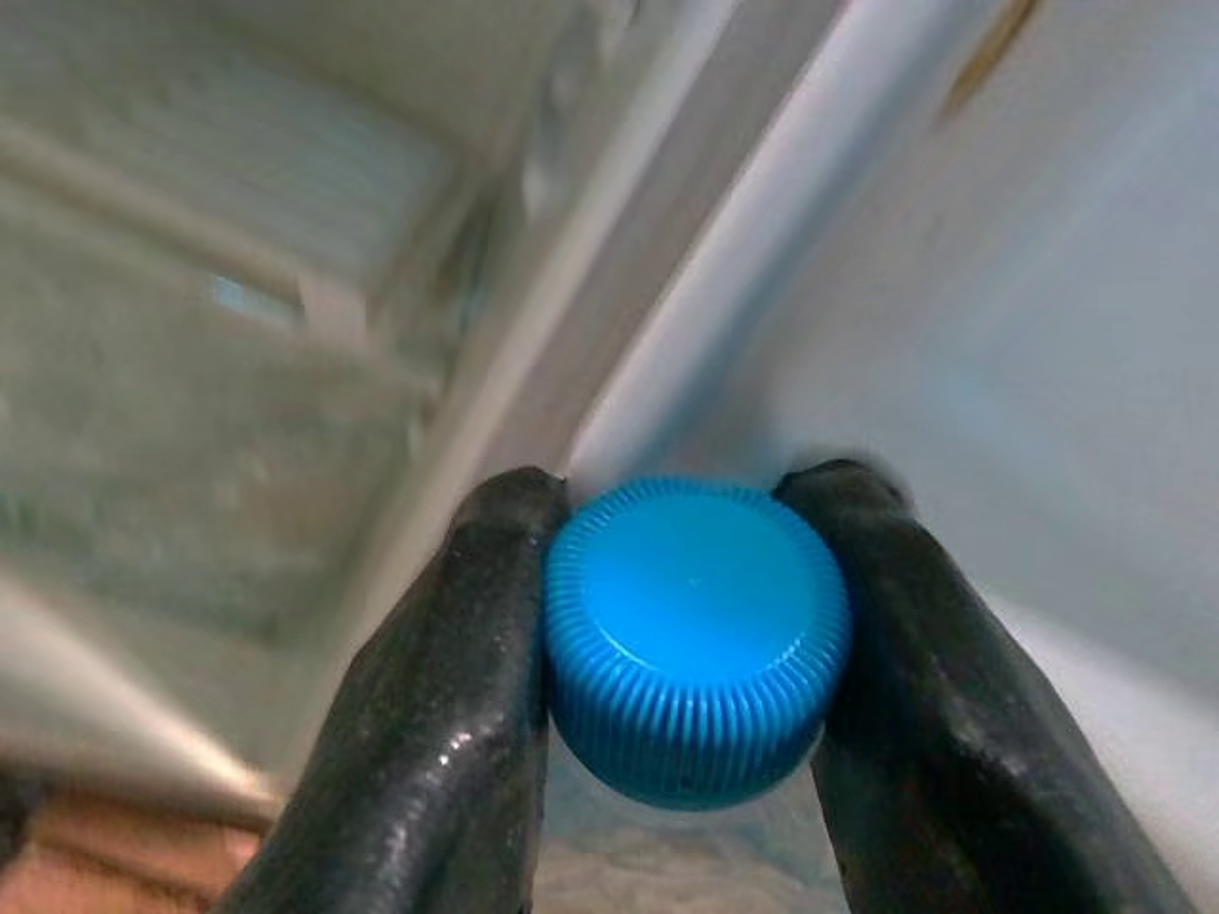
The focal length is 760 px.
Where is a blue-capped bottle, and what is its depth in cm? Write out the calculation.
Position in the image: (698, 631)
Endpoints: (698, 480), (698, 810)
Size in pixels = 810 − 480 = 330 px
Actual size ≈ 3.1 cm
Depth = focal length × actual size ÷ size in pixels = 760 × 3.1 ÷ 330 = 7.1 cm
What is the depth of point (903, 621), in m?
0.064
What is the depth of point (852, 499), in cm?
7.9
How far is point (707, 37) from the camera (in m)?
0.185
